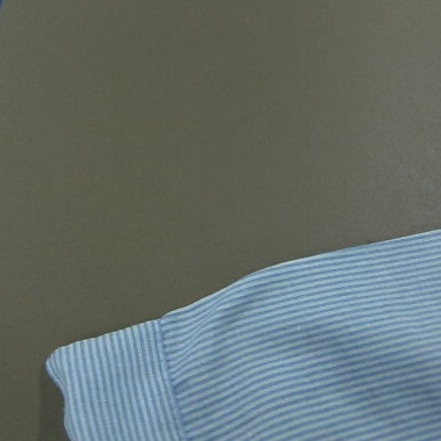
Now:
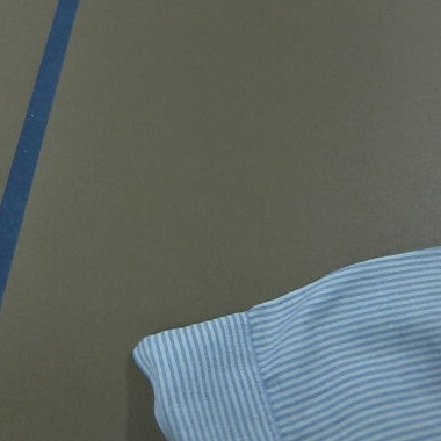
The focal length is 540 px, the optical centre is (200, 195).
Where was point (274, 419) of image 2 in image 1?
[181, 424]
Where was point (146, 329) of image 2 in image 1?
[62, 338]
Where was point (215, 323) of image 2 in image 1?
[126, 331]
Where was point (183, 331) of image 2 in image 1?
[95, 341]
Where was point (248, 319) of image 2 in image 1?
[160, 326]
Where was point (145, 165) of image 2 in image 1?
[63, 176]
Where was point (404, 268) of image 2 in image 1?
[314, 270]
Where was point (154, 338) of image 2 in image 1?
[66, 349]
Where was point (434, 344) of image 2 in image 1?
[340, 343]
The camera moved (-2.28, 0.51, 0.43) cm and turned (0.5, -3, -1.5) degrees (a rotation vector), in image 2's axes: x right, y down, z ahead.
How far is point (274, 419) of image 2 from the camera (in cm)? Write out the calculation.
Same point in image 1: (181, 424)
Lens distortion: small
Without the rotation = (181, 424) rotated by (-0.5, 3, 1.5) degrees = (203, 429)
Parallax in x = 203 - 274 = -71 px
Pixels from centre = 203 - 200 = 3 px
Depth = (focal length * move right - pixels from centre * move ahead) / parallax = (540 * (-2.28) - 3 * 0.43) / (-71) = (-1231.2 - 1.29) / (-71) = -1232.49 / (-71) = 17.4 cm
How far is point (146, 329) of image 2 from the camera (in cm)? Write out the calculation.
Same point in image 1: (62, 338)
Lens distortion: small
Without the rotation = (62, 338) rotated by (-0.5, 3, 1.5) degrees = (88, 338)
Parallax in x = 88 - 146 = -58 px
Pixels from centre = 88 - 200 = -112 px
Depth = (focal length * move right - pixels from centre * move ahead) / parallax = (540 * (-2.28) - (-112) * 0.43) / (-58) = (-1231.2 - (-48.16)) / (-58) = -1183.04 / (-58) = 20.4 cm
